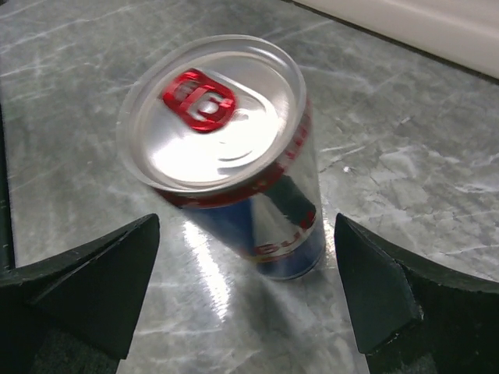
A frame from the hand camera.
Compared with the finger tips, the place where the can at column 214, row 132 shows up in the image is higher.
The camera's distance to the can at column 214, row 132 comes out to 3.1in.
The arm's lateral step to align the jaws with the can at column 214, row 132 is 0.2in to the left.
